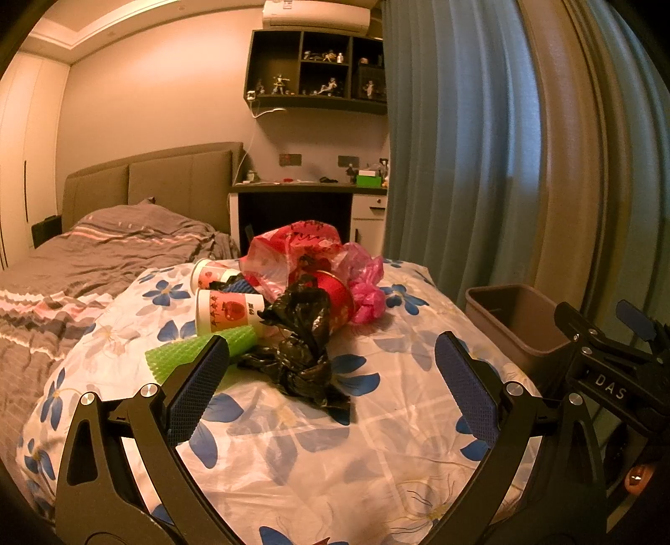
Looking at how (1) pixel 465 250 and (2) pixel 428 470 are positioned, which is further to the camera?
(1) pixel 465 250

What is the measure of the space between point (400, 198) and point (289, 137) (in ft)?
3.44

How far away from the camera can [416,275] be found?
1.883 ft

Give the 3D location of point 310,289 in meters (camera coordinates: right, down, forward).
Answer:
(-0.024, 0.024, 0.273)

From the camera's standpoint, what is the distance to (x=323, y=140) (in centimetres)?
184.0

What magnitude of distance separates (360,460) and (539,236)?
0.73m

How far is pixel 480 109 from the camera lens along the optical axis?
65.3 cm

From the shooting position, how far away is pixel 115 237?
1.16 metres

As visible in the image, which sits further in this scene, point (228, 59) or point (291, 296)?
point (228, 59)

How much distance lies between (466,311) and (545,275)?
31.8 centimetres

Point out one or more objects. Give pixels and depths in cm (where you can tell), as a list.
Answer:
- green foam net [188,352]
- desk [310,189]: 142.1 cm
- red cup [335,297]
- crumpled black plastic bag [304,336]: 25.0 cm
- bin [520,317]: 50.3 cm
- grey duvet [84,268]

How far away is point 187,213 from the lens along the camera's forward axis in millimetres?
1524

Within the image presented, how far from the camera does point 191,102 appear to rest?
147.5 centimetres

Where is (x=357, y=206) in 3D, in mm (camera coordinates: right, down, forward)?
(150, -364, 1488)

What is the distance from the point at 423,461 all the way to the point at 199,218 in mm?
1766

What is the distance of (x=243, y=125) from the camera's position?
5.453 ft

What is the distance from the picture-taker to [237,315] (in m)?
0.27

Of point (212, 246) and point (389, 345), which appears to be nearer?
point (389, 345)
